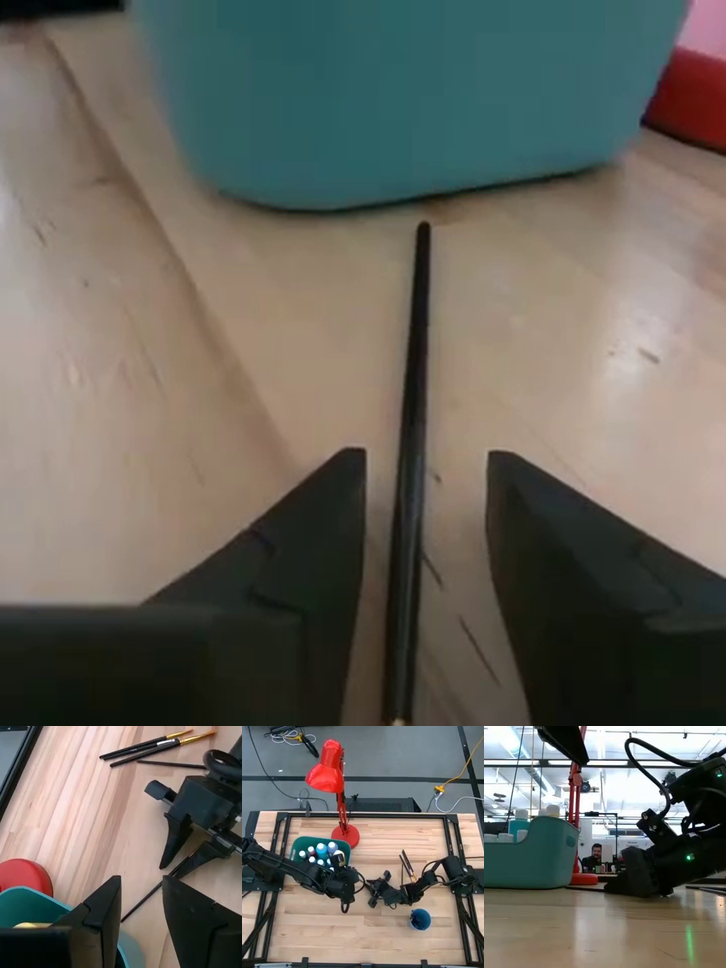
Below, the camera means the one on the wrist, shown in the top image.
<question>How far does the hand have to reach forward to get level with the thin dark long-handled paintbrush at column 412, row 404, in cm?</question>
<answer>3.3 cm.</answer>
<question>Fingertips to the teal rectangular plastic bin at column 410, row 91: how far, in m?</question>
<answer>0.122 m.</answer>
